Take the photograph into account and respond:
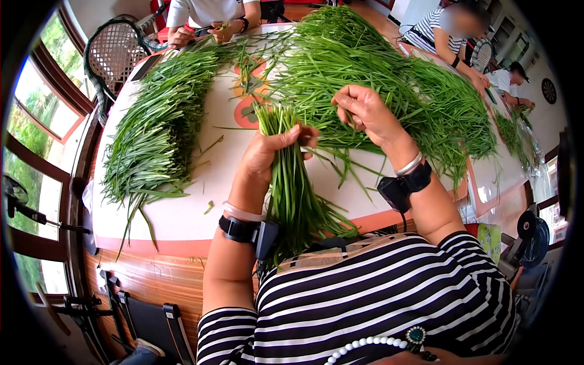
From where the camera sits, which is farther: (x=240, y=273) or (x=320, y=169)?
(x=320, y=169)

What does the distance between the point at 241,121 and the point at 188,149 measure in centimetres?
13.8

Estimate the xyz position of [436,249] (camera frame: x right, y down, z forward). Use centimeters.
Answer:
(20.3, 10.5, 18.0)

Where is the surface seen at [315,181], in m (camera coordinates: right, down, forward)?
(0.051, 0.014, 0.372)

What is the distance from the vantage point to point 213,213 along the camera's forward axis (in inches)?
13.59

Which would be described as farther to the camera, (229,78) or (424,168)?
(229,78)

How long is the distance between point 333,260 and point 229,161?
0.281 metres

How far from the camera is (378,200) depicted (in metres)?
0.368

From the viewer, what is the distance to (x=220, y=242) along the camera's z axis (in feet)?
0.883

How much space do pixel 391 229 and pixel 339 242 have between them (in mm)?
329

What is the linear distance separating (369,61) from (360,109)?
25.4 centimetres

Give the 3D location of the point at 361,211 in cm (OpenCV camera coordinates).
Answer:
(14.9, 7.8, 35.9)

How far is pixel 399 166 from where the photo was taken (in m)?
0.271

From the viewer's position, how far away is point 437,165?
0.394 m

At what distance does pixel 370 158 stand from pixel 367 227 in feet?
0.492

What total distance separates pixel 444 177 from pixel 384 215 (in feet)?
0.789

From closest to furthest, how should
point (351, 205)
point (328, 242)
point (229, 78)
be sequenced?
point (328, 242), point (351, 205), point (229, 78)

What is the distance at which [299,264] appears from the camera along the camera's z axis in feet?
0.792

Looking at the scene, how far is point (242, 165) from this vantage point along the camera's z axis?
27.9 centimetres

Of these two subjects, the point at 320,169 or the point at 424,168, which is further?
the point at 320,169

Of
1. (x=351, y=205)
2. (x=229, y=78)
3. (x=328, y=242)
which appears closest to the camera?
(x=328, y=242)

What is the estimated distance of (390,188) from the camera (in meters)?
0.267

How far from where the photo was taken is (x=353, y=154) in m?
0.390
